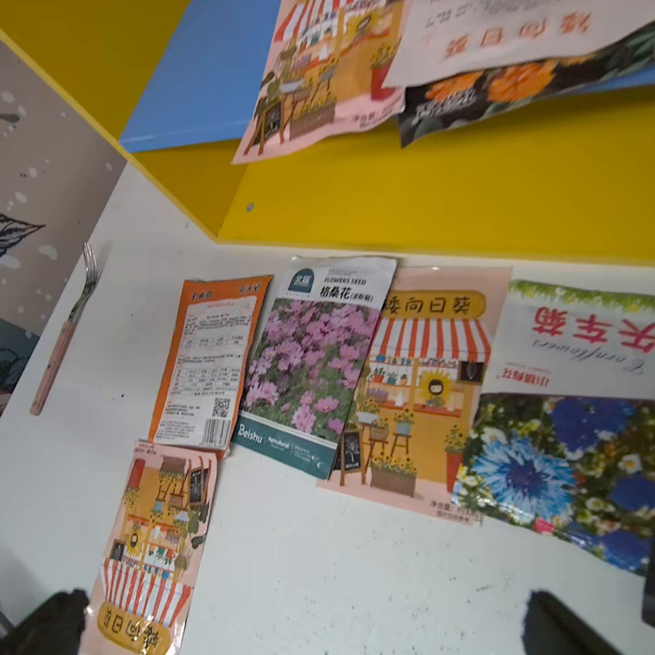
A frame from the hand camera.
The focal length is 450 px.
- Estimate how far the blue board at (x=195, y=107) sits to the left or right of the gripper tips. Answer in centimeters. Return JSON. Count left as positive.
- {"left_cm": 8.0}
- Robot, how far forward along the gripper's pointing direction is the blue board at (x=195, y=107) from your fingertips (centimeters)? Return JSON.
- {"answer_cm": 31.9}
